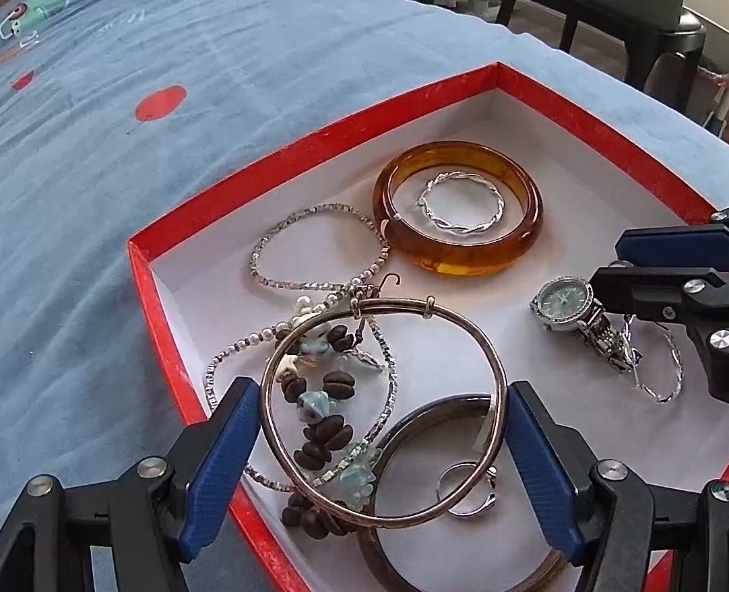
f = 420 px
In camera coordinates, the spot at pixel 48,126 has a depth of 10.9in.
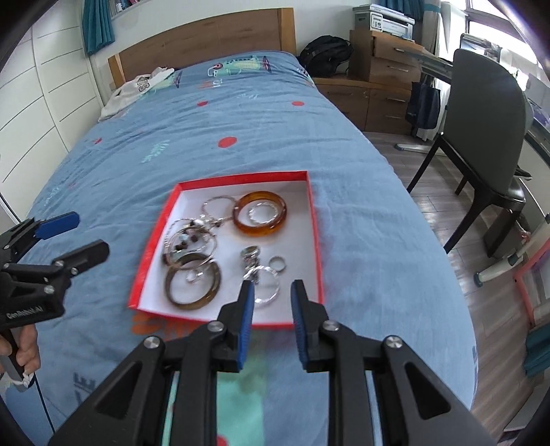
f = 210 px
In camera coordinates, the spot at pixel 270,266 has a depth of 9.3in.
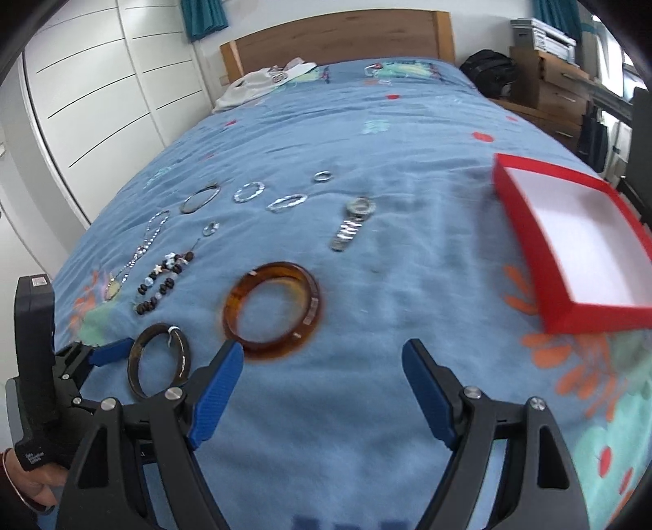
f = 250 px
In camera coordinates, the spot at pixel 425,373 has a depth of 3.3in.
